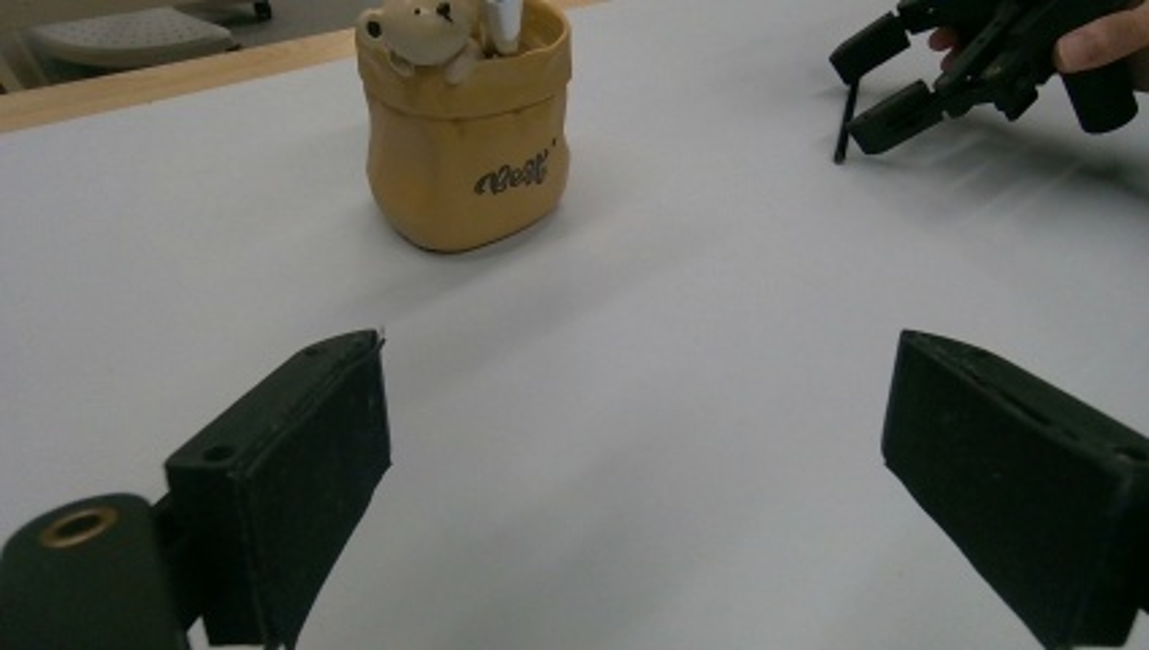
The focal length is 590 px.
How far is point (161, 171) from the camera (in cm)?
27.1
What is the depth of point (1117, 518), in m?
0.059
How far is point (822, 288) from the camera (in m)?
0.243
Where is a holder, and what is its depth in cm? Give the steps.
Pixel: (467, 150)
Edges: (369, 125), (565, 125)
Apparent size = 565 - 369 = 196 px
Real size ≈ 7.4 cm
Distance = focal length * real size / apparent size = 590 * 7.4 / 196 = 22.3 cm
